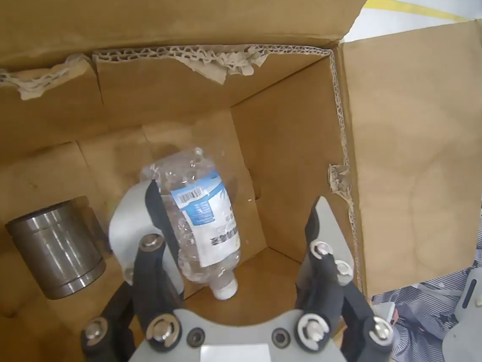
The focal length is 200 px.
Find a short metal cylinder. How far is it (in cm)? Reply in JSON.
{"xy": [52, 238], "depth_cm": 14.9}
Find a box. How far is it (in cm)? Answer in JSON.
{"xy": [118, 75], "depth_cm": 8.9}
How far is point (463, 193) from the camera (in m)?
0.169
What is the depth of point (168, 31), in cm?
7.8
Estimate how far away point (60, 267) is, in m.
0.153
